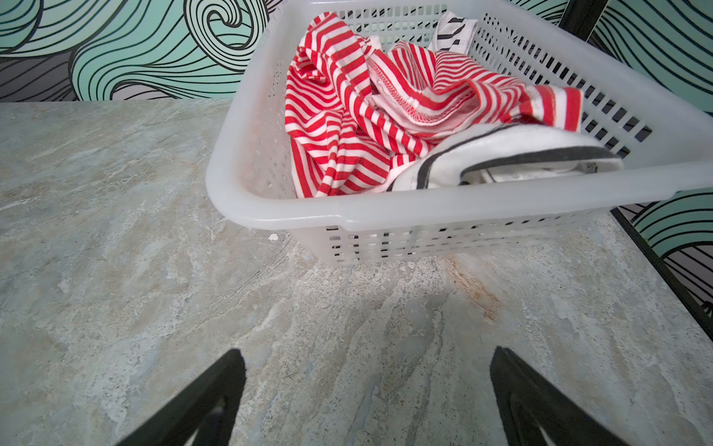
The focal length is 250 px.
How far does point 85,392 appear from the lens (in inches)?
6.04

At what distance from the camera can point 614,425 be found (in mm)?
139

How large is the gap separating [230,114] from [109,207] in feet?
0.69

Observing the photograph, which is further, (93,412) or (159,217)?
(159,217)

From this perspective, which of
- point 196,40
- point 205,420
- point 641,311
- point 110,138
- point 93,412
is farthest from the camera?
point 196,40

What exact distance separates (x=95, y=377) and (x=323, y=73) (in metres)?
0.24

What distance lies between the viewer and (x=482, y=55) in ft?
1.02

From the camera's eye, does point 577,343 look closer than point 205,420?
No

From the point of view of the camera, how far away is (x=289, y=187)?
167 mm

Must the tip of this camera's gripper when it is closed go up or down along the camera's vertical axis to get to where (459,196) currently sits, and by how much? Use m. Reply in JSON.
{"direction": "up", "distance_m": 0.059}

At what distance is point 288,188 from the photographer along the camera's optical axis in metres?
0.17

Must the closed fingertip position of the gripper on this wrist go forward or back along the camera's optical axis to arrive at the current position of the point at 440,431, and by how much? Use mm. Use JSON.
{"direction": "forward", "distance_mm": 45}

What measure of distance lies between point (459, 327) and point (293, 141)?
16.8cm

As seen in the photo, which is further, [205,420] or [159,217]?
[159,217]

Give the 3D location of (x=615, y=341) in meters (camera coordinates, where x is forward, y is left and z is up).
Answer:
(0.164, -0.164, -0.075)

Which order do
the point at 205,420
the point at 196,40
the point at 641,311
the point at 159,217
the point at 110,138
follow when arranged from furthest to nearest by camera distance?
1. the point at 196,40
2. the point at 110,138
3. the point at 159,217
4. the point at 641,311
5. the point at 205,420

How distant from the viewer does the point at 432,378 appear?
0.507 ft

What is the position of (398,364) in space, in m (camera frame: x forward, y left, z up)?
(0.160, -0.021, -0.086)

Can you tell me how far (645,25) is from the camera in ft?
0.89

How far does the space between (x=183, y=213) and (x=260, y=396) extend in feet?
0.59

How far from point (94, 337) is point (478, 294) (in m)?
0.27

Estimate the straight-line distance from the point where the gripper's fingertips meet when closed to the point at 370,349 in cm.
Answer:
7.7

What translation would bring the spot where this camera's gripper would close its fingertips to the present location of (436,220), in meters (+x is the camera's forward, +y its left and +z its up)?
(0.004, -0.029, 0.050)

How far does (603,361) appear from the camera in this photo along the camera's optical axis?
158 mm

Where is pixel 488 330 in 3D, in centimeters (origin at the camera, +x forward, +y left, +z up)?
(17.0, -8.3, -7.1)

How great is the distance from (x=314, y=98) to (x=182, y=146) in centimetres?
22.7

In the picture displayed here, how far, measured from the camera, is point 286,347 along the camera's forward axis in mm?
167
